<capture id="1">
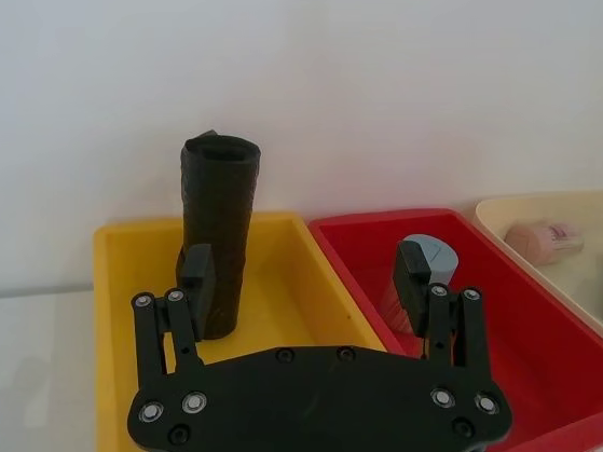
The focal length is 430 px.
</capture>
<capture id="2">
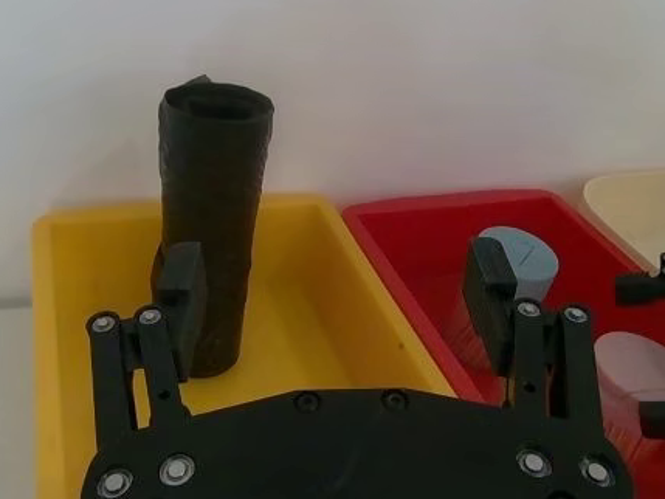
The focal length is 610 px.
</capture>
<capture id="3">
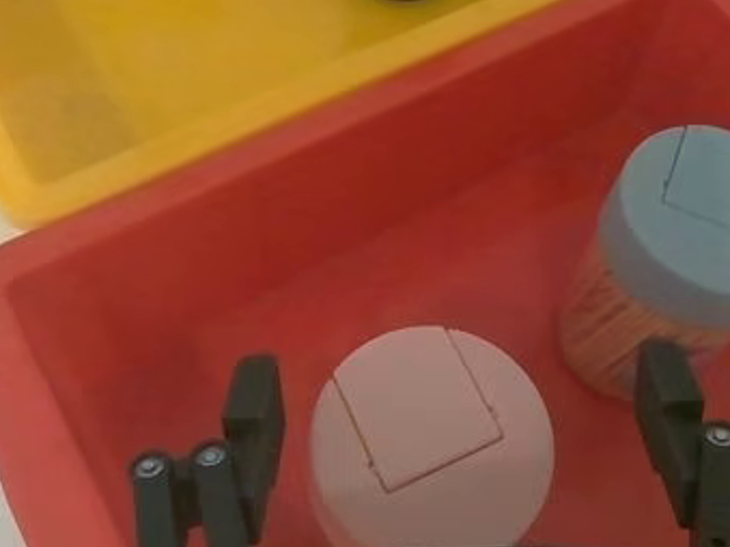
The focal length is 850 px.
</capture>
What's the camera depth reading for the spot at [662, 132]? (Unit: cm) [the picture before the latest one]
49.9

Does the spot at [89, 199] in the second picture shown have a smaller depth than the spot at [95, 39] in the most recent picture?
No.

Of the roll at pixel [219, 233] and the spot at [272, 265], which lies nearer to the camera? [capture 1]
roll at pixel [219, 233]

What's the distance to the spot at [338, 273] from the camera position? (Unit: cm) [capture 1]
37.0

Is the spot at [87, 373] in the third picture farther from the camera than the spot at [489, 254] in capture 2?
Yes.

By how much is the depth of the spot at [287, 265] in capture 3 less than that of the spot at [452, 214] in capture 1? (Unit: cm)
21.4

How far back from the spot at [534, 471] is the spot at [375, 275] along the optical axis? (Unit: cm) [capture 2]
26.1

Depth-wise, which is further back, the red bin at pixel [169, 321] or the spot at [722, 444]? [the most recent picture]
red bin at pixel [169, 321]

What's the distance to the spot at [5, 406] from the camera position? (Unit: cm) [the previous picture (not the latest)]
34.2

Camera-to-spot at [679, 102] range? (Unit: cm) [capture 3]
28.1

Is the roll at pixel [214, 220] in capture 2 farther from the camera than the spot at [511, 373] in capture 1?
No.

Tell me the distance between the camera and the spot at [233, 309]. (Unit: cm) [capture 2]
35.1

